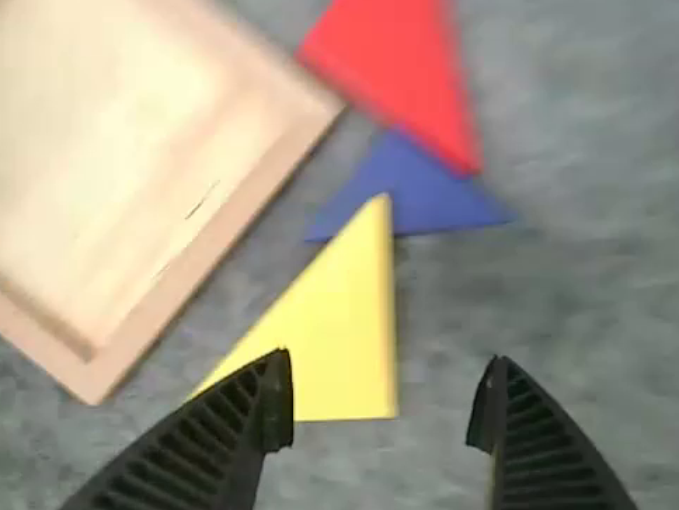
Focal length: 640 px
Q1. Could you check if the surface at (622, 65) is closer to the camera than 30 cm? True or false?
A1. true

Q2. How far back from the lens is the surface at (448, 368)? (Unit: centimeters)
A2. 21.0 cm

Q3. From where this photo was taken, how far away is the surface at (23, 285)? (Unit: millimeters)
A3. 204 mm

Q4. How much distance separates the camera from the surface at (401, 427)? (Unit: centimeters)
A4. 20.9 cm

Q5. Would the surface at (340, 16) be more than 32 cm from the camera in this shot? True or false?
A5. false

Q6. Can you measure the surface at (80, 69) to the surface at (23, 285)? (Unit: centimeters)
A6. 7.3 cm

